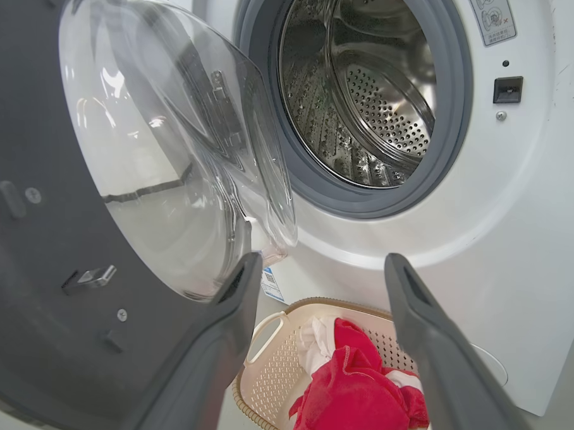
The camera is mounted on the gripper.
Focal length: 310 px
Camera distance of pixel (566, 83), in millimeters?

about 210 mm

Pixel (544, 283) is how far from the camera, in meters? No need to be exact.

about 0.30 m

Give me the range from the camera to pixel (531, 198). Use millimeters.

about 267 mm

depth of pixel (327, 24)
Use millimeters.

about 611 mm

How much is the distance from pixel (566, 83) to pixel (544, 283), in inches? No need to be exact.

about 8 in

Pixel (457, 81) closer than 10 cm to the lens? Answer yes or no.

no

